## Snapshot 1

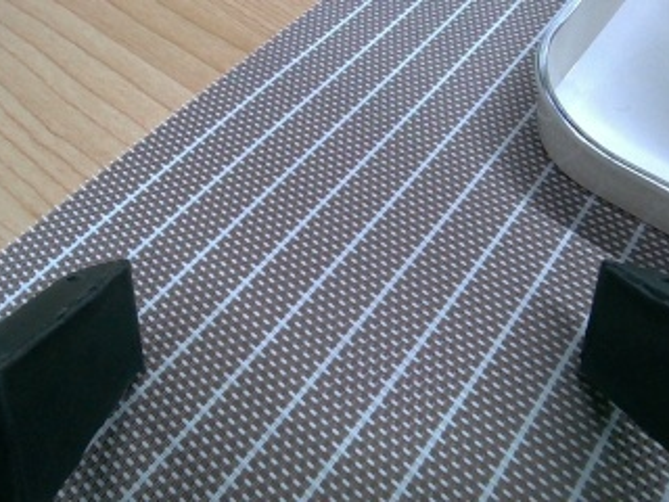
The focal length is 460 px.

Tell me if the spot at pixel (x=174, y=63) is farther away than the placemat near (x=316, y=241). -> yes
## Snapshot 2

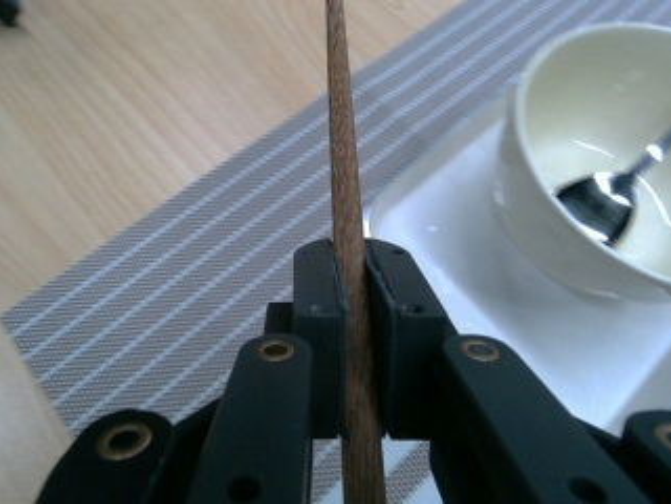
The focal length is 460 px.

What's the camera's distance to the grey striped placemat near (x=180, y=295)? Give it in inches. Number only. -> 8.2
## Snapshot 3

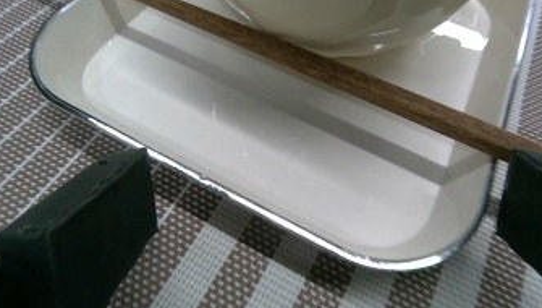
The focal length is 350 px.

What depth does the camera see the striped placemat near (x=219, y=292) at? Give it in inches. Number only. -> 3.9
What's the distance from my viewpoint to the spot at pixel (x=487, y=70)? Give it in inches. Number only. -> 5.1
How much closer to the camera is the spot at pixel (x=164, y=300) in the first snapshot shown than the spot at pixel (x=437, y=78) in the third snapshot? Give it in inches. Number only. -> 1.2
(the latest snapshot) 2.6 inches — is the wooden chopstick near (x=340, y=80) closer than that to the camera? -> no
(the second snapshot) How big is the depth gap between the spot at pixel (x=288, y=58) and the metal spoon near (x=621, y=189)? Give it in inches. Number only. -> 2.4
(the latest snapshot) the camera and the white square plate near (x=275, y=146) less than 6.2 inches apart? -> yes
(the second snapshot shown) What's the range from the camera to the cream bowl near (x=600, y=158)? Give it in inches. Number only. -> 9.5
